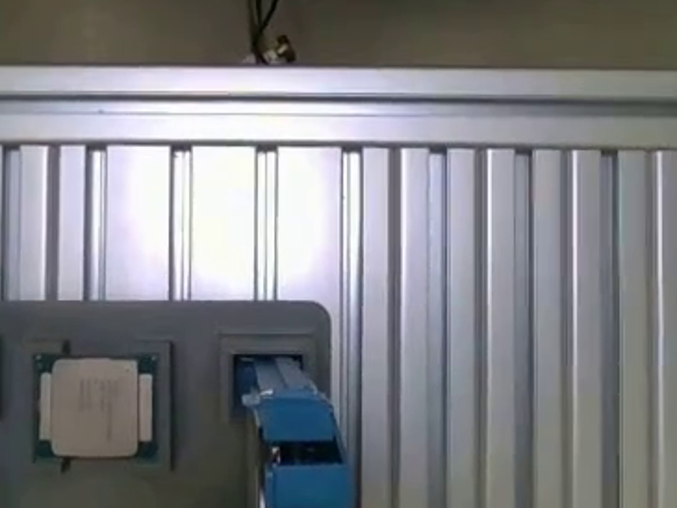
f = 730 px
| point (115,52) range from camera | 1163 mm |
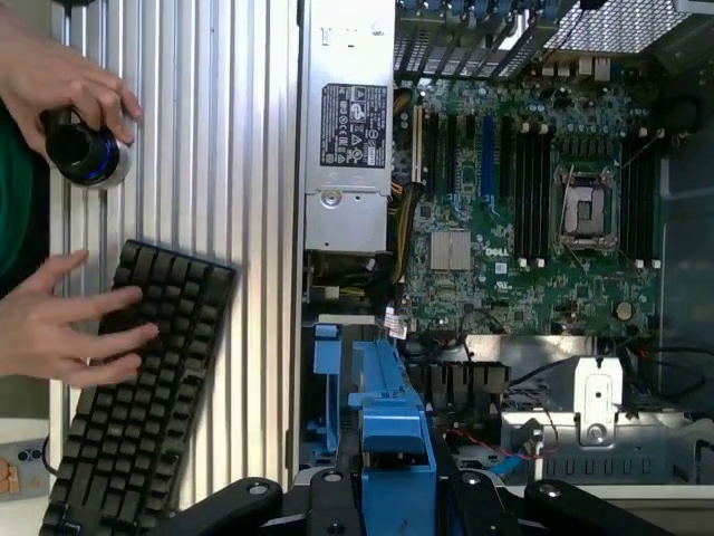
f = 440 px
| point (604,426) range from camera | 417 mm |
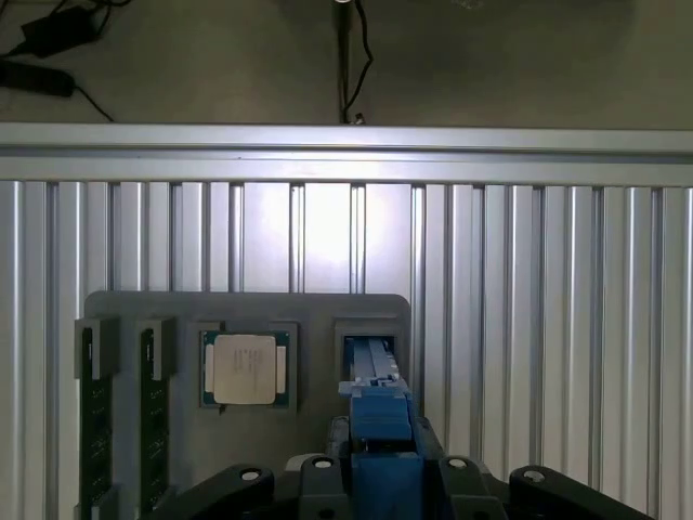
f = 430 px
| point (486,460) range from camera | 279 mm |
